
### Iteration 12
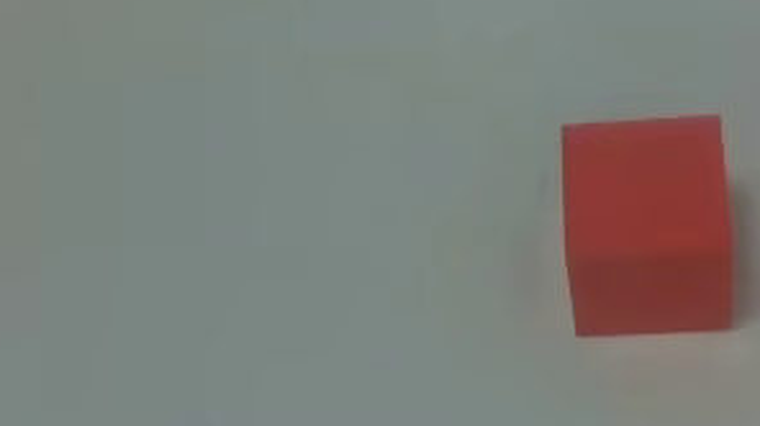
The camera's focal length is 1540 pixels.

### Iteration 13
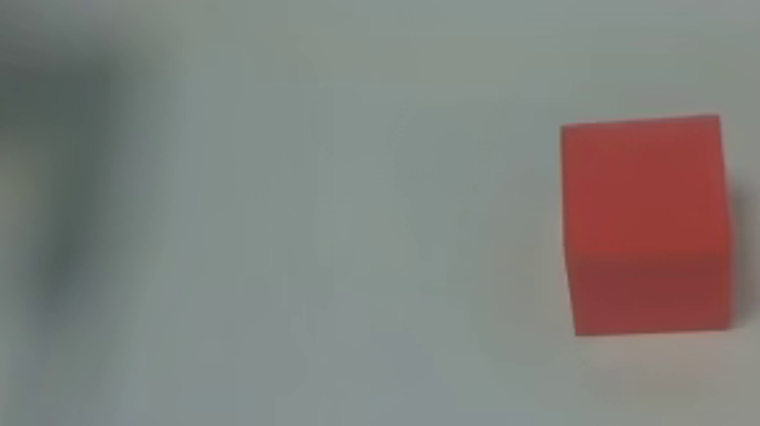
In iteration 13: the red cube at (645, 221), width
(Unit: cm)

3.6

